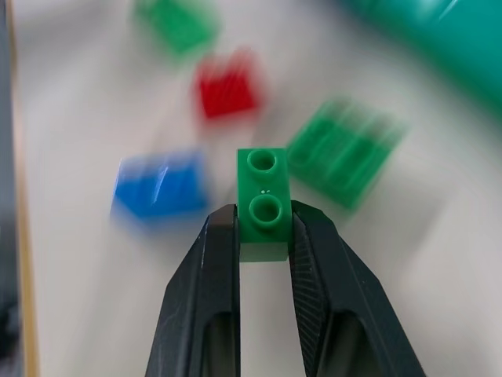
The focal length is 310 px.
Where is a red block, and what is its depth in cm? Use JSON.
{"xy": [227, 86], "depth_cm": 16.5}
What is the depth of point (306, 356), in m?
0.075
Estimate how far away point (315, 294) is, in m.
0.065
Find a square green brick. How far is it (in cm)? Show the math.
Pixel: (339, 153)
Endpoints: (306, 124), (379, 170)
Apparent size = sqrt((379 - 306)^2 + (170 - 124)^2) = 86 px
True size: about 3.8 cm
Distance from the camera = focal length * true size / apparent size = 310 * 3.8 / 86 = 13.7 cm
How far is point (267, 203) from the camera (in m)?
0.091
